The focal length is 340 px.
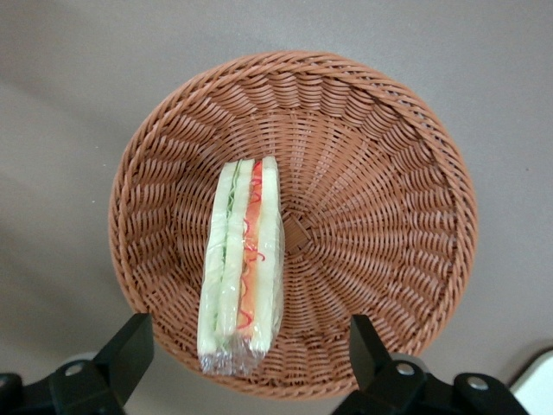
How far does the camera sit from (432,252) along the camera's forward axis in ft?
0.926

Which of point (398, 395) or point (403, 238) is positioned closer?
point (398, 395)

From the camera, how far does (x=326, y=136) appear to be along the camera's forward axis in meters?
0.285

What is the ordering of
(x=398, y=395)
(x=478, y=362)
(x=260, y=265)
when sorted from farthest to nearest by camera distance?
(x=478, y=362) > (x=260, y=265) > (x=398, y=395)

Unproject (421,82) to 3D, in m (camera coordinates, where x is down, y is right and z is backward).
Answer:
(-0.111, 0.122, -0.285)

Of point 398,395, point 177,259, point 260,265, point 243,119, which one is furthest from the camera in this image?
point 177,259

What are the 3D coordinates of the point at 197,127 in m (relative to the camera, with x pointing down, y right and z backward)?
(-0.068, -0.066, -0.271)

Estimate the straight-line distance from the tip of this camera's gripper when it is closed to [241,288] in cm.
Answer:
5.7

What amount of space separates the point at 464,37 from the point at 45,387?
1.133 ft

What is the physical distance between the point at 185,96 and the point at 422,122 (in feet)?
0.565

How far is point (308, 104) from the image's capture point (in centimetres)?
27.6

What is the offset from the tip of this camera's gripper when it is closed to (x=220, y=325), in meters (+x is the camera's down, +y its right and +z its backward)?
(0.019, -0.024, -0.046)

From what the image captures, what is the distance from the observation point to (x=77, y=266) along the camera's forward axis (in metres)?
0.341

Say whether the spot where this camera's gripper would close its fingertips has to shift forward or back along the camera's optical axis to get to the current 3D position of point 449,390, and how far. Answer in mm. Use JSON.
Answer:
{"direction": "back", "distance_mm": 63}

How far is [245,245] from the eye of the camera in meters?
0.233

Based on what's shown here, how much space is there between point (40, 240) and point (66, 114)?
0.131 m

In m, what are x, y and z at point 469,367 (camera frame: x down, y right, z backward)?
(0.164, 0.201, -0.351)

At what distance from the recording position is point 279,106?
11.12 inches

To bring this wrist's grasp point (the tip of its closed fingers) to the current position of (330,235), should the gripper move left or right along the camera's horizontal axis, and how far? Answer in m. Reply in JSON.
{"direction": "right", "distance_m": 0.059}

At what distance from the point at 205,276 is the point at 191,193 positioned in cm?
10.1

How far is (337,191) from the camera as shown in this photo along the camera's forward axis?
294 mm

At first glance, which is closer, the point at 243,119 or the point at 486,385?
the point at 486,385

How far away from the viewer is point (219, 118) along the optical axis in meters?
0.275

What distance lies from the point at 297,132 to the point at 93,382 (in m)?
0.232

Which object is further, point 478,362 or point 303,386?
point 478,362

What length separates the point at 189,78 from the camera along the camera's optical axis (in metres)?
0.292

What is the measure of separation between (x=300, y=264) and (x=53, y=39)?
294mm
